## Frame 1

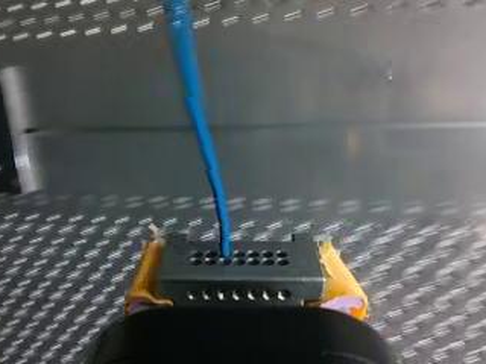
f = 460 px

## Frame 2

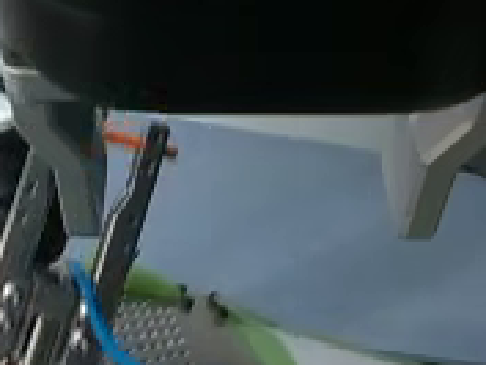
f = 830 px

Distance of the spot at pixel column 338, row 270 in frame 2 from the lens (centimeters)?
about 86.3 centimeters
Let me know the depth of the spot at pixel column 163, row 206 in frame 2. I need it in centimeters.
about 88.4 centimeters
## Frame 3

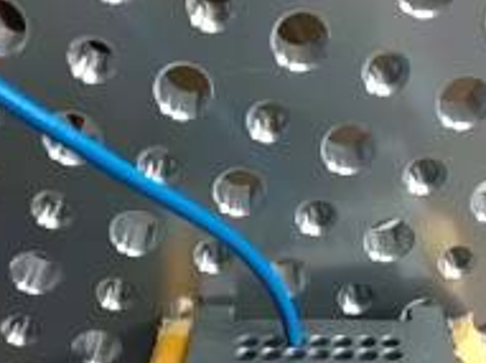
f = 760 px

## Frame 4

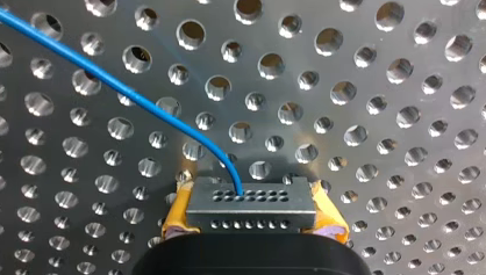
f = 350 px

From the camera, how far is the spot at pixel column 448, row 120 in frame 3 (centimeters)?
about 12.6 centimeters
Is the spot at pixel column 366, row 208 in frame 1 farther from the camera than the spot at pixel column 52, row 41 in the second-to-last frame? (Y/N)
Y
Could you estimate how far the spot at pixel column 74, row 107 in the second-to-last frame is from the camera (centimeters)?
about 12.5 centimeters
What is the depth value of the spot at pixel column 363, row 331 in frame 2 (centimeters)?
about 77.1 centimeters
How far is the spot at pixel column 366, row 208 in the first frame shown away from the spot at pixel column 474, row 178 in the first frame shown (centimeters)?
about 6.6 centimeters
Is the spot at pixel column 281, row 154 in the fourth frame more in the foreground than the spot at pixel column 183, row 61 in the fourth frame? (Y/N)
N
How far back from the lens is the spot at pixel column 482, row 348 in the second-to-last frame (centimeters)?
about 13.3 centimeters
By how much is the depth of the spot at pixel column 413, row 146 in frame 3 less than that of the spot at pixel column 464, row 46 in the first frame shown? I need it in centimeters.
14.6 centimeters
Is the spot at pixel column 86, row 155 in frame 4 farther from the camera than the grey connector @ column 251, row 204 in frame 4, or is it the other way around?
the spot at pixel column 86, row 155 in frame 4
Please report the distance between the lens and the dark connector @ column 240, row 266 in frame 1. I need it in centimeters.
about 11.1 centimeters
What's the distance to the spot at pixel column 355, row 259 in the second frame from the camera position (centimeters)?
about 89.6 centimeters
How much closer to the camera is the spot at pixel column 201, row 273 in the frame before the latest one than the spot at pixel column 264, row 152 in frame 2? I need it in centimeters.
97.9 centimeters
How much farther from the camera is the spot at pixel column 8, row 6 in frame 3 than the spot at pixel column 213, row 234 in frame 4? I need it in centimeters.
3.3 centimeters
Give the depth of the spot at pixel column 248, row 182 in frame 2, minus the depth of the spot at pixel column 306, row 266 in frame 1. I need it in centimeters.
89.9 centimeters
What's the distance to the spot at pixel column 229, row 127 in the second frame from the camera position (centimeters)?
about 118.3 centimeters
